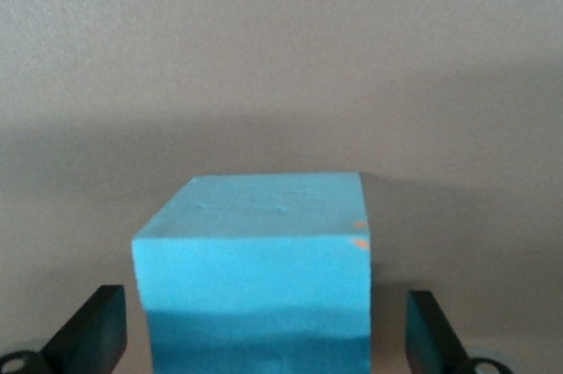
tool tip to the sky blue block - 0.044 metres
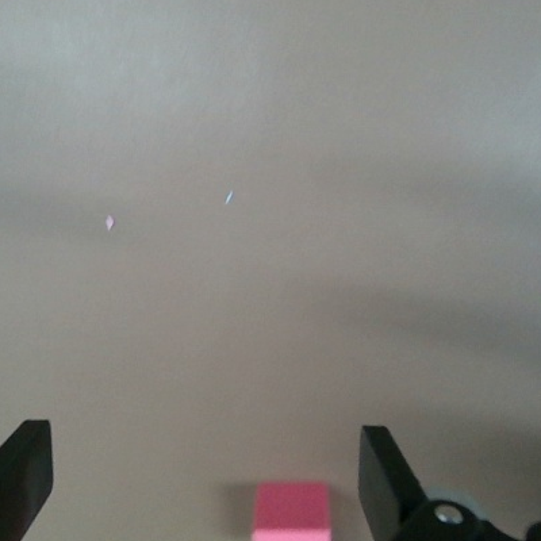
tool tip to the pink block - 0.298 metres
